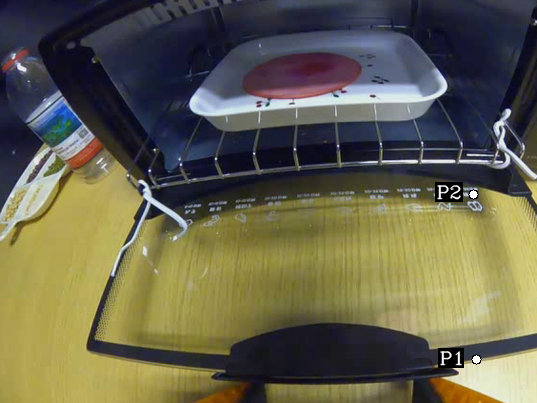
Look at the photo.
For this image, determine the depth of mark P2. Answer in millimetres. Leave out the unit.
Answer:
178
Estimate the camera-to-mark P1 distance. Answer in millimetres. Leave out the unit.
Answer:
112
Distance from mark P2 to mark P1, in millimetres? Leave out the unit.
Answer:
128
